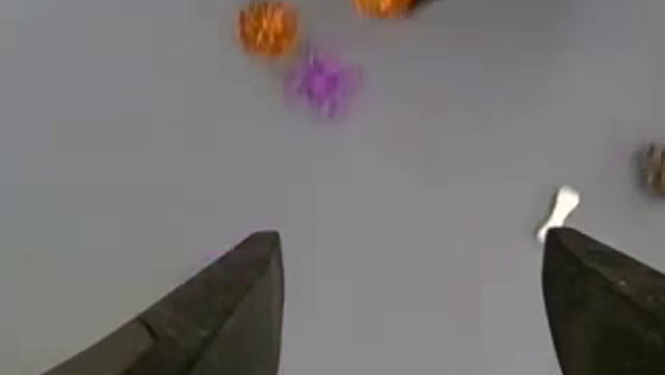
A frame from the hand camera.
(1) Work out how far the point at <19, 235> is from the camera's viewpoint.
Solution: about 245mm
(2) From this vantage point, how far off is the point at <618, 123>?
Solution: about 293mm
(3) In this picture, how far from the camera is the point at <313, 9>?
Solution: about 268mm
(4) Let me know the depth of the point at <274, 112>.
Solution: about 264mm
(5) Compute the norm of the vector from the point at <274, 112> to the point at <110, 206>.
Solution: about 71mm
